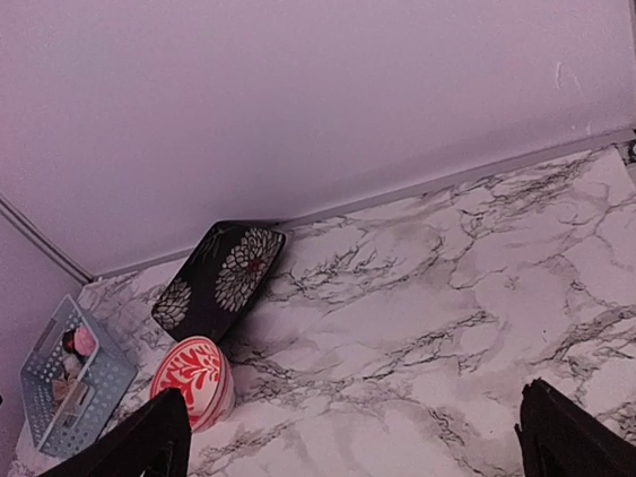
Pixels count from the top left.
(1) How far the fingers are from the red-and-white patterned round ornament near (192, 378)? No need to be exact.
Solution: 38 centimetres
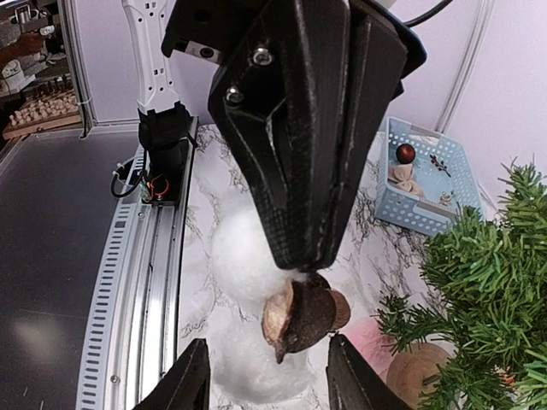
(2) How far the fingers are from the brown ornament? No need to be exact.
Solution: 3 centimetres
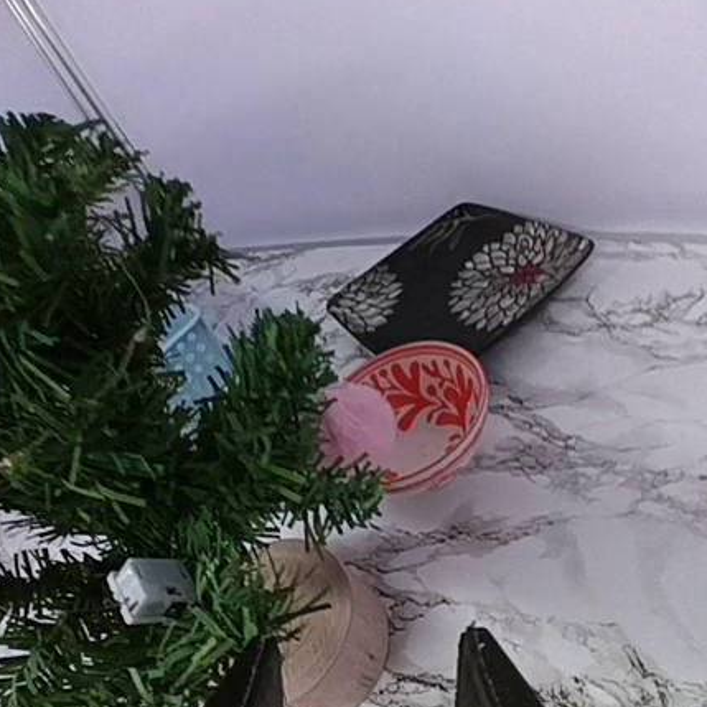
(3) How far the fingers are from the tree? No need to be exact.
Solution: 9 centimetres
